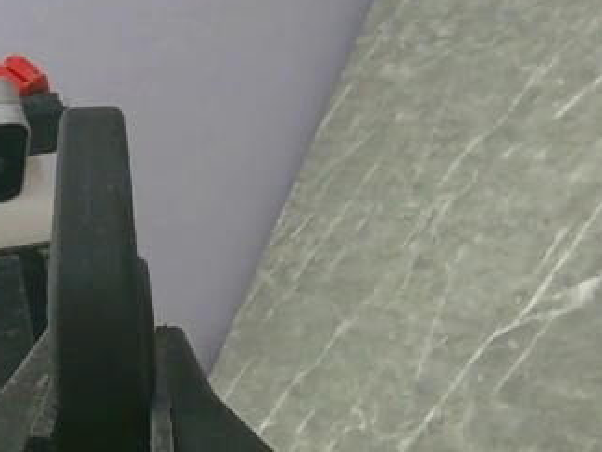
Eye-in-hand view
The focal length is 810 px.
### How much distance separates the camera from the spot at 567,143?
roughly 54.8 centimeters

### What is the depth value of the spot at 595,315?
roughly 48.2 centimeters

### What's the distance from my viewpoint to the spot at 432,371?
roughly 56.8 centimeters

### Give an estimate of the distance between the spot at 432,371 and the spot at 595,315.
roughly 12.4 centimeters

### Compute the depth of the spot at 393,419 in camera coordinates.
roughly 57.9 centimeters

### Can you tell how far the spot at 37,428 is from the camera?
roughly 8.9 centimeters

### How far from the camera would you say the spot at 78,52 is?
roughly 75.6 centimeters

